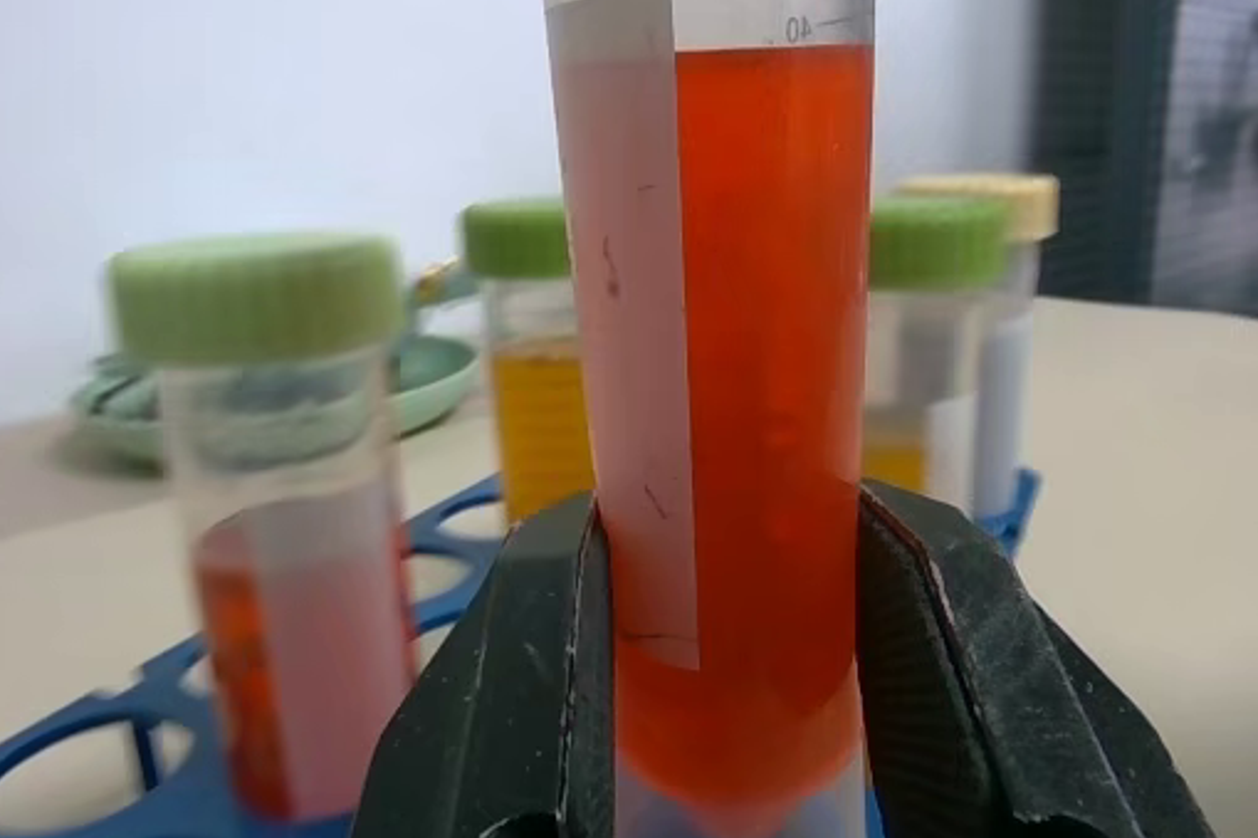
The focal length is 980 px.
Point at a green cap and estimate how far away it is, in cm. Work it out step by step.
Location: (282, 295)
Edges: (117, 312), (397, 286)
Size in pixels = √((397 - 117)² + (312 - 286)²) = 281 px
Real size ≈ 3.2 cm
Depth = focal length · real size / size in pixels = 980 · 3.2 / 281 = 11.2 cm
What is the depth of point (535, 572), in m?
0.083
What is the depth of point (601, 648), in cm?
8.3
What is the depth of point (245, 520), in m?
0.117
